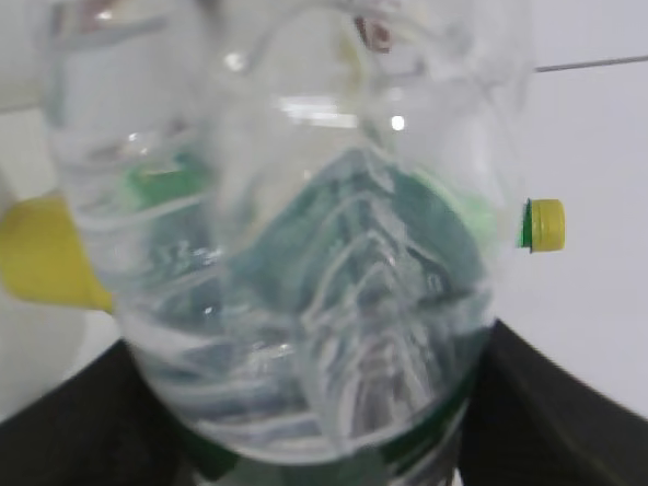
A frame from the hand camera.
1. Roughly how much farther back than point <137, 356> is point <544, 127>, in inches?
10.7 in
2. How far is point <625, 114> to point <544, 127>, in inches?
1.9 in
3. Give me the depth of point <103, 367>. In inches, please.
3.4 in
4. Point <510, 391> is it farther from camera than point <596, 6>?
Nope
5. Judging from the image, how far is point <596, 6> from point <137, 356>, in inches?
14.1 in
